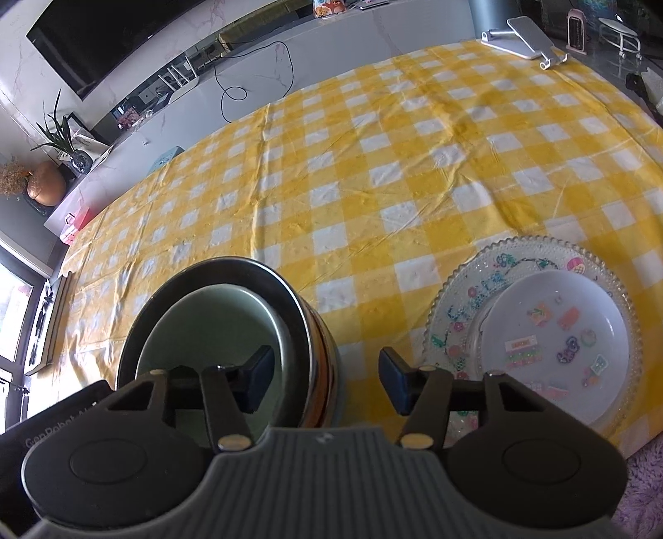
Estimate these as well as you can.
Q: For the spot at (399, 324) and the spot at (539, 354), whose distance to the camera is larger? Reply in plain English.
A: The spot at (399, 324) is more distant.
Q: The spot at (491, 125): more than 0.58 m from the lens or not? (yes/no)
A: no
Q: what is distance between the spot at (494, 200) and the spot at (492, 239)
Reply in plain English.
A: Estimated: 0.040 m.
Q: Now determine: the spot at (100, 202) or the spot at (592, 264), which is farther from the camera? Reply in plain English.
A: Farther: the spot at (100, 202)
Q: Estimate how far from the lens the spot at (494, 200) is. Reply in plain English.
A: Close to 0.224 m.
